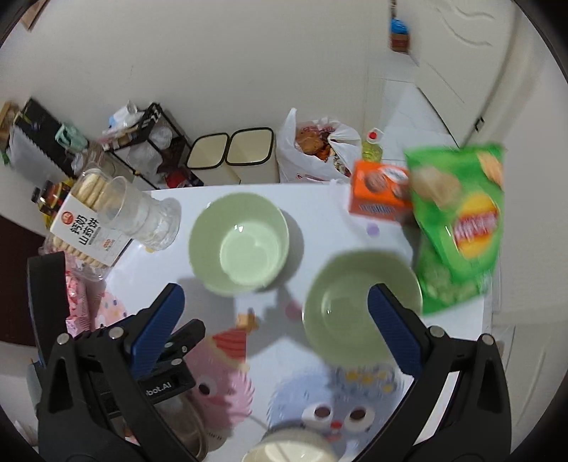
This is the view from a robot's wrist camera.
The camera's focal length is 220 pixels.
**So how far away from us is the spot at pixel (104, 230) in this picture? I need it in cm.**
28.4 centimetres

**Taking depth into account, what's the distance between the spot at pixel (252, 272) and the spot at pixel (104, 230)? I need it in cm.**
26.3 centimetres

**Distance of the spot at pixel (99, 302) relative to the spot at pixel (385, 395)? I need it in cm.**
49.2 centimetres

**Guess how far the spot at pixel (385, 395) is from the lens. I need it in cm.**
16.9 centimetres

